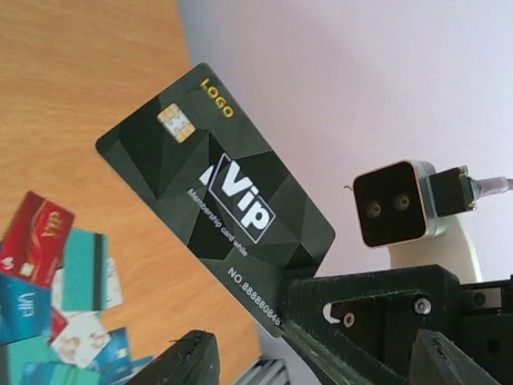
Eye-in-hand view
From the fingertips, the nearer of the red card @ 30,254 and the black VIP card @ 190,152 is the black VIP card.
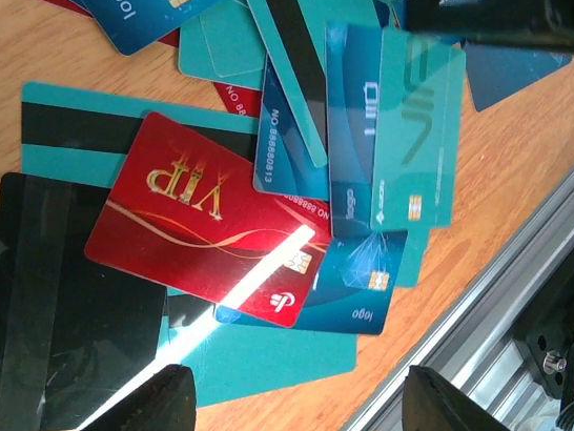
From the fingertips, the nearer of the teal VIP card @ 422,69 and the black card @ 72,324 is the black card.
